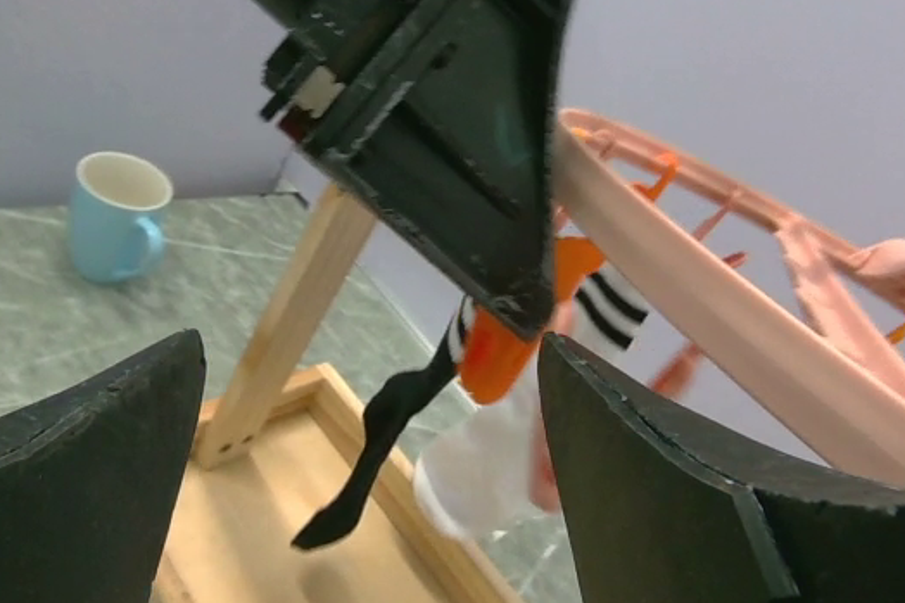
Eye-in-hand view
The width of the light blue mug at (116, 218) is 8.5 centimeters.
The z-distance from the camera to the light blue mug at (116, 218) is 58.6 centimeters.
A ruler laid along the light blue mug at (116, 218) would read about 12.1 centimeters.
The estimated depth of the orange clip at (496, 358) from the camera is 20.0 centimeters.
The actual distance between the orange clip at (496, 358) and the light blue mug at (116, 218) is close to 47.6 centimeters.
